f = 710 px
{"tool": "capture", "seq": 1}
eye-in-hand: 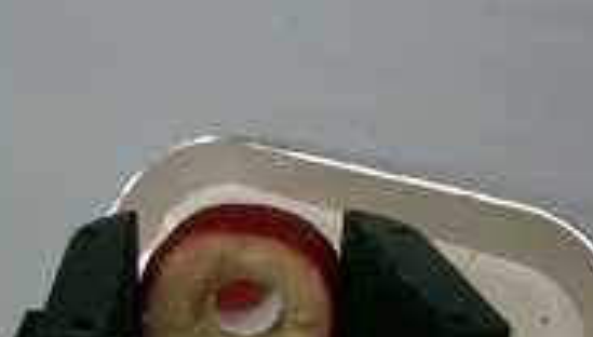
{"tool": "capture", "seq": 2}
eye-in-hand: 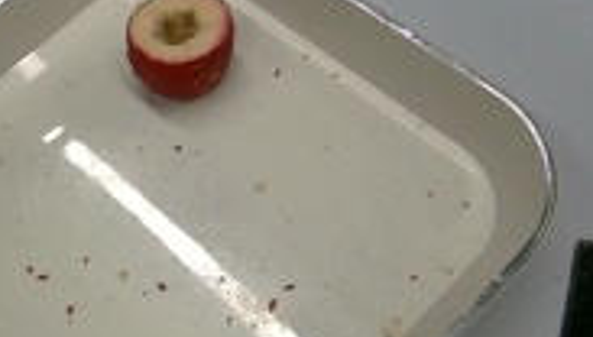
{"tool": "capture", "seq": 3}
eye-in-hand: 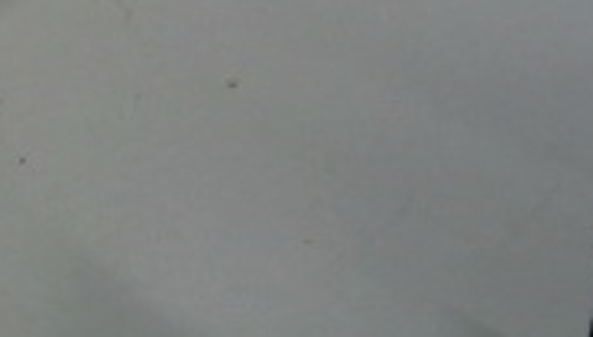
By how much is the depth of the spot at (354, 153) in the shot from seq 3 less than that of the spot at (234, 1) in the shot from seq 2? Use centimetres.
7.5 cm.
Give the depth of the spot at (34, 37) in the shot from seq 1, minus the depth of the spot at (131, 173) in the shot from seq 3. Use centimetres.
20.7 cm.
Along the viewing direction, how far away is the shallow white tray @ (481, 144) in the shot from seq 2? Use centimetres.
18.3 cm.
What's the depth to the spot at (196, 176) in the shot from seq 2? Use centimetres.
18.4 cm.
